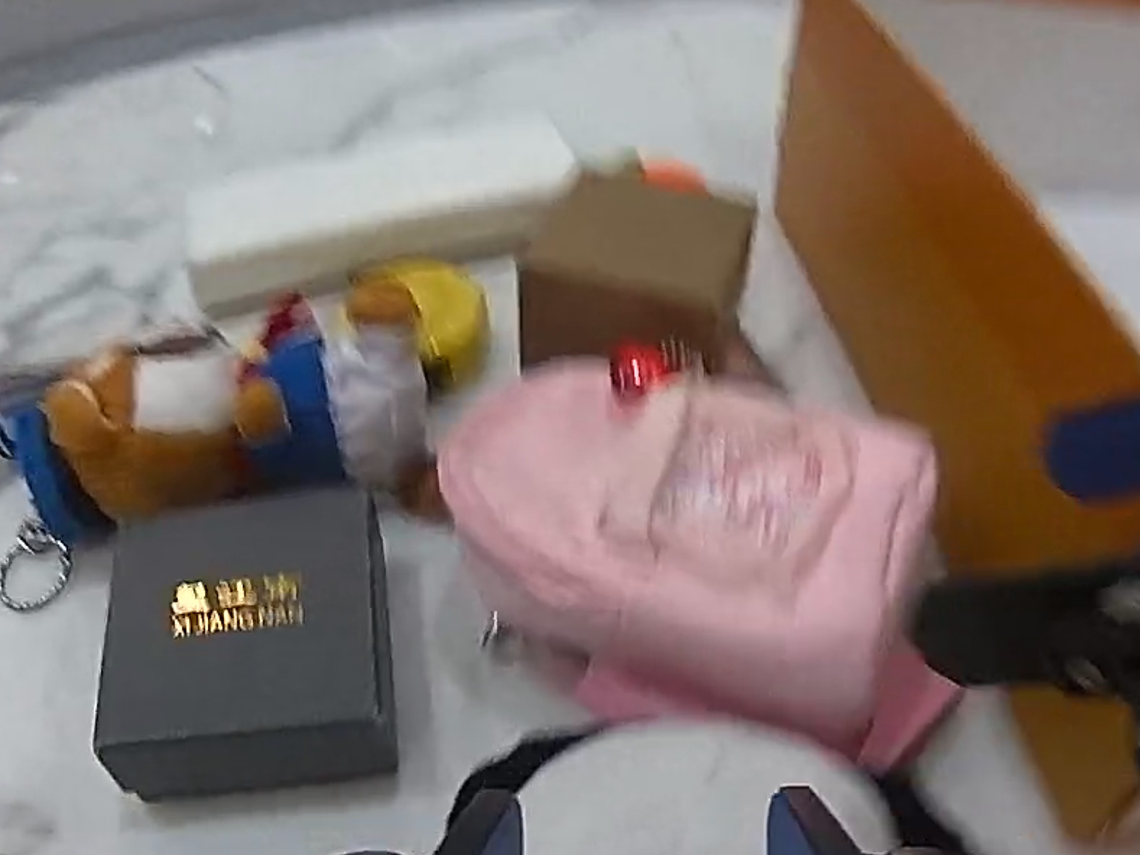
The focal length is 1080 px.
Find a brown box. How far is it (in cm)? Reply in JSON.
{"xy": [627, 259], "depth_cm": 30.1}
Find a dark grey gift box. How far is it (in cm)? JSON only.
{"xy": [250, 617], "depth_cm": 26.2}
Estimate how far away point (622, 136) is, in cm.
47.7
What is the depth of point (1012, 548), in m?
0.28
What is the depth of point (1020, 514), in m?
0.28
